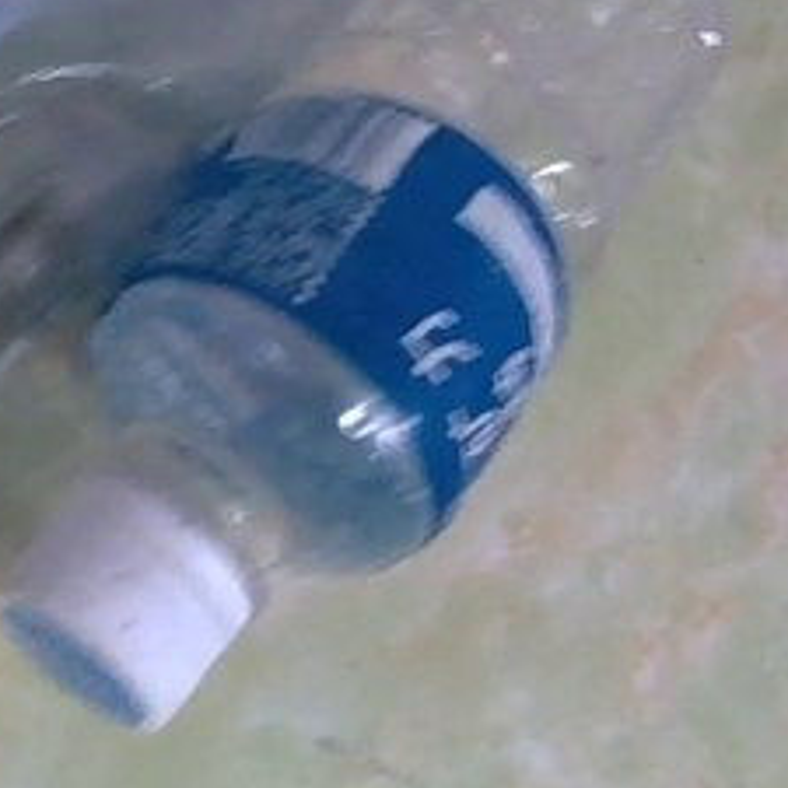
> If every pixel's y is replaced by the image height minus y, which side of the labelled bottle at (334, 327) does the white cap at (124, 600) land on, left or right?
left
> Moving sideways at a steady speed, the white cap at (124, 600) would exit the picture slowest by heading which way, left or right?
right
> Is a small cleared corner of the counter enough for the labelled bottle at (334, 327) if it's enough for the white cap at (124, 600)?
no
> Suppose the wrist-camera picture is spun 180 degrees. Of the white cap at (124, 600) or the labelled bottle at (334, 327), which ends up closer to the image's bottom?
the labelled bottle
